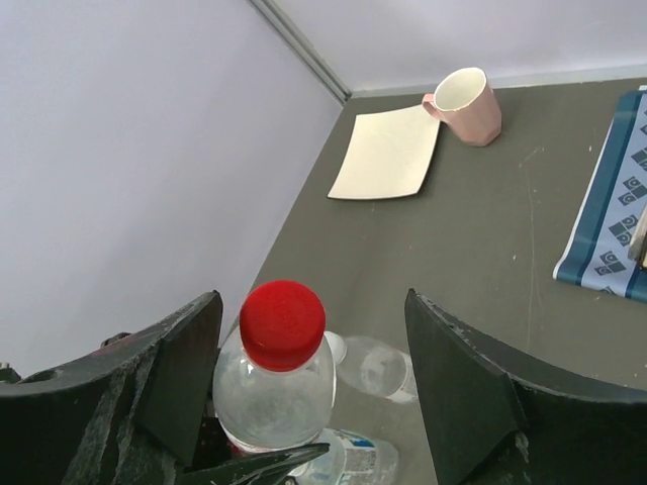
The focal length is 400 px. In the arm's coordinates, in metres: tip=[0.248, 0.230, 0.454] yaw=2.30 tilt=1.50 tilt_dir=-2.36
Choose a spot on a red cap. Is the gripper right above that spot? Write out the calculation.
Red cap: at (281, 313)
Going straight down, the gripper lands at: (313, 299)
Offset right in the picture ~ -0.006 m
Offset up in the picture ~ -0.008 m
Picture right, in the arm's axes = (cos(yaw), sin(yaw)) = (cos(2.30), sin(2.30)) = (-0.666, 0.746)
Picture up, in the arm's axes = (-sin(yaw), cos(yaw)) = (-0.746, -0.666)
Move = offset right * picture right + offset up * picture up = -0.006 * (-0.666, 0.746) + (-0.008) * (-0.746, -0.666) = (0.010, 0.001) m
Goal = tip + move = (0.248, 0.230) + (0.010, 0.001) = (0.258, 0.231) m
Length of the move = sqrt(0.010**2 + 0.001**2) = 0.010 m
Lined up (within 0.02 m)? 0.010 < 0.02, so yes
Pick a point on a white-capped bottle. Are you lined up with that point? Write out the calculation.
White-capped bottle: at (358, 460)
Going straight down, the gripper lands at: (313, 299)
Offset right in the picture ~ -0.194 m, ignoring height (the point only appears right of the landing spot because of the viewpoint)
Offset up in the picture ~ -0.012 m
Picture right, in the arm's axes = (cos(yaw), sin(yaw)) = (cos(2.30), sin(2.30)) = (-0.666, 0.746)
Picture up, in the arm's axes = (-sin(yaw), cos(yaw)) = (-0.746, -0.666)
Move = offset right * picture right + offset up * picture up = -0.194 * (-0.666, 0.746) + (-0.012) * (-0.746, -0.666) = (0.138, -0.137) m
Goal = tip + move = (0.248, 0.230) + (0.138, -0.137) = (0.386, 0.093) m
Length of the move = sqrt(0.138**2 + (-0.137)**2) = 0.194 m
Lined up (within 0.02 m)? 0.194 >= 0.02, so no
